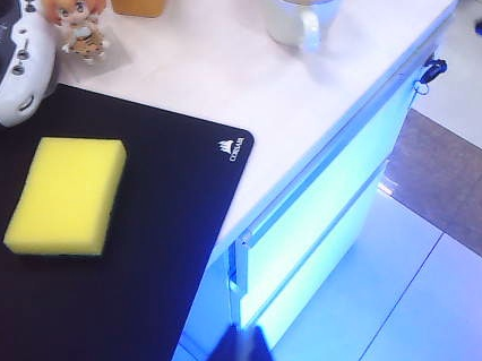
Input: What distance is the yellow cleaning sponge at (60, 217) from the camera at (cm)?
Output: About 40.8 cm.
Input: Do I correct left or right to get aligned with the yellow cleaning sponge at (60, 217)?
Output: Left.
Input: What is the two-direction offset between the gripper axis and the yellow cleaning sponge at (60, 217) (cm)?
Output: Left by 17.8 cm; down by 18.0 cm.
